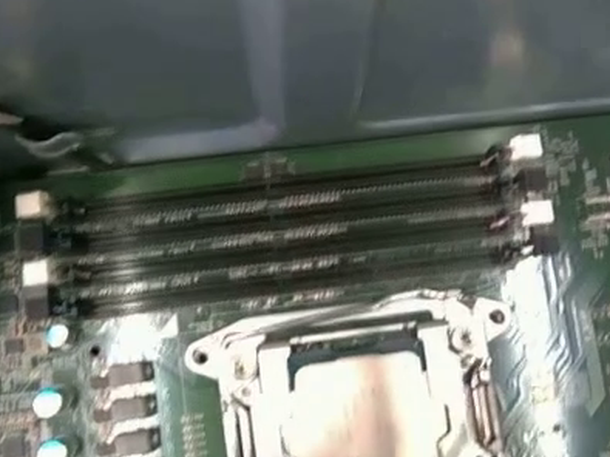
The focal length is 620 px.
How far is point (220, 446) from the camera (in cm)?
18.7
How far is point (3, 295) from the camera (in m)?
0.188
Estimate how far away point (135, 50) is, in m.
0.136
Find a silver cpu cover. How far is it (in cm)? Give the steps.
Pixel: (359, 392)
Edge pixels: (228, 440), (496, 406)
Apparent span = √((496 − 228)² + (440 − 406)²) = 270 px
True span ≈ 8.2 cm
Depth = focal length × true span ÷ apparent span = 620 × 8.2 ÷ 270 = 18.8 cm
